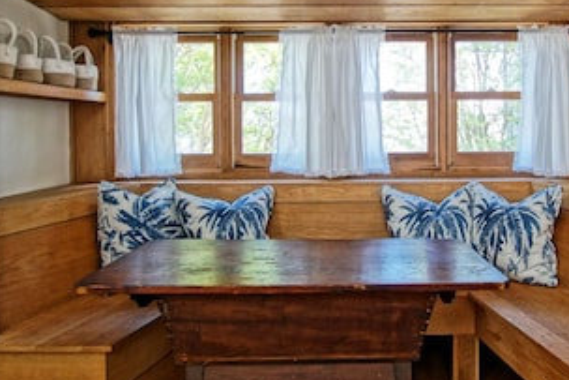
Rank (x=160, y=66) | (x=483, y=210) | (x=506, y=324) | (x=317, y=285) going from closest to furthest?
1. (x=317, y=285)
2. (x=506, y=324)
3. (x=483, y=210)
4. (x=160, y=66)

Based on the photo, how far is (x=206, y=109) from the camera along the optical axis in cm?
279

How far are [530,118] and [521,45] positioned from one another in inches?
17.4

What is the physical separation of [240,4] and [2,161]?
4.42 ft

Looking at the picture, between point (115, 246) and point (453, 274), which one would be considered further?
point (115, 246)

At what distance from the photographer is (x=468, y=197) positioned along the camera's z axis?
2.28m

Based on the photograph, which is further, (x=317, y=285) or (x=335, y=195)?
(x=335, y=195)

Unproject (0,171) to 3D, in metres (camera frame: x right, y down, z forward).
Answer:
(-1.29, -0.12, 2.32)

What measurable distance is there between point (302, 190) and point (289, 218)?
0.56ft

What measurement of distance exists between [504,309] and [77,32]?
2.74 m

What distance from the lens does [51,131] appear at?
2.66 meters

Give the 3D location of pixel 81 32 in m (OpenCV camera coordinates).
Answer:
(-1.17, -0.95, 2.75)

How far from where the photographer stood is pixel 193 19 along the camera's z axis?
2.54 m

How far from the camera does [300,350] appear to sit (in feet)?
5.14

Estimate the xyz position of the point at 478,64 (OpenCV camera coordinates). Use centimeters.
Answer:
(120, -77, 251)

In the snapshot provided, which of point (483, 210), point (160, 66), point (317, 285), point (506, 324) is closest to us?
point (317, 285)

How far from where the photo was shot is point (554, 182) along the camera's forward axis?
2236 millimetres

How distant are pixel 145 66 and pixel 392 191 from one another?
5.24 ft

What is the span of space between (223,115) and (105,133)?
0.70 m

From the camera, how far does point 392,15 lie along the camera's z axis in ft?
7.73

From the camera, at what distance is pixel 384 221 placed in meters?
2.46

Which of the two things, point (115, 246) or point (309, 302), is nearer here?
point (309, 302)

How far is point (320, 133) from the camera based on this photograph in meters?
2.56
